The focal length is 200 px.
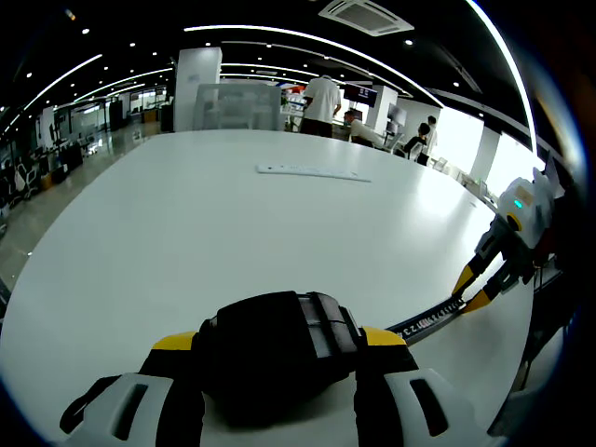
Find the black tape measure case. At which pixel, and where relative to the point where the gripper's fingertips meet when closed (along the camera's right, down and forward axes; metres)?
[277, 347], offset (-0.008, -0.018, -0.053)

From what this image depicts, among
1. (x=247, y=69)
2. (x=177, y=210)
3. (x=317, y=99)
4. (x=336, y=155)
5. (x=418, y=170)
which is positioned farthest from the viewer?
(x=247, y=69)

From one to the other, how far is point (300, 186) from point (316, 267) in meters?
0.195

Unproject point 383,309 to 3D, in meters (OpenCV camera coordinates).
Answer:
(0.094, 0.074, 0.171)

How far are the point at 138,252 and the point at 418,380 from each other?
25.5 cm

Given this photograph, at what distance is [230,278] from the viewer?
0.578 ft

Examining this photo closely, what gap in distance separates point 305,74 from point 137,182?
22.721 ft

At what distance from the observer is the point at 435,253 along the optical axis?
0.850ft

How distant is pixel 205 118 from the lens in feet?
2.826

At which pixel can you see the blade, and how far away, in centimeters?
(428, 322), 15.1 centimeters

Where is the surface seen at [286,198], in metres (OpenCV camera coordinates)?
(-0.005, -0.058, 0.308)

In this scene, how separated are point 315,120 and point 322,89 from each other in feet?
1.535

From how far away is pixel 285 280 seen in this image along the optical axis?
186mm

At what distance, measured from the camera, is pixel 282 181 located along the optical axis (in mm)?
362

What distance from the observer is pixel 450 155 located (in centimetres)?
361.2

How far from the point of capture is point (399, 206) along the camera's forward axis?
1.217 feet

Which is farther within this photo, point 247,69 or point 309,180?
point 247,69

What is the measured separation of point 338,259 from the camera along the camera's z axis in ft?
0.718

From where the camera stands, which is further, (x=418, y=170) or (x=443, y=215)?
(x=418, y=170)
